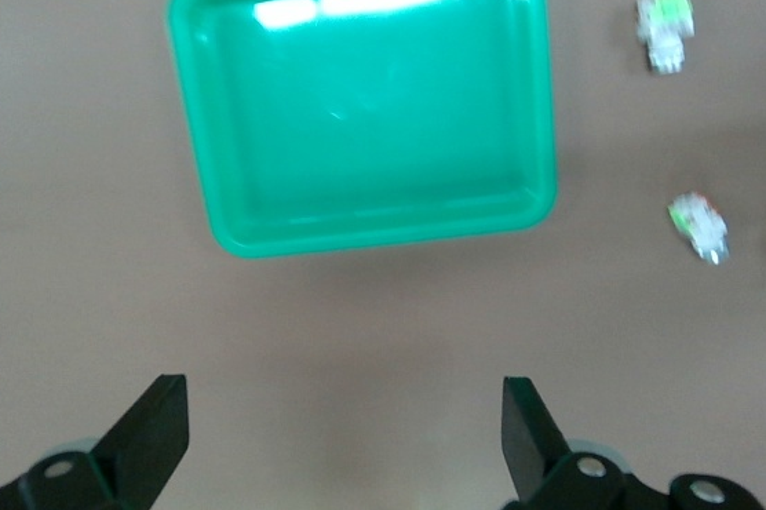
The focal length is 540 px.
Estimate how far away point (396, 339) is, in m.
0.567
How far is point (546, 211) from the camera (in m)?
0.498
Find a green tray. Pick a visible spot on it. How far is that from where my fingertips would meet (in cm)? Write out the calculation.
Where the fingertips would meet: pixel (346, 388), depth: about 16.4 cm
Green tray: pixel (368, 90), depth: about 50.8 cm
Forward = object depth - fingertip depth = 50.8 - 16.4 = 34.4 cm
Right of the fingertips: about -0.1 cm
Down from the fingertips: about -15.4 cm
Distance = sqrt(forward^2 + right^2 + down^2) = sqrt(34.4^2 + (-0.1)^2 + (-15.4)^2) = 37.7 cm
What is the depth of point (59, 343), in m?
0.585
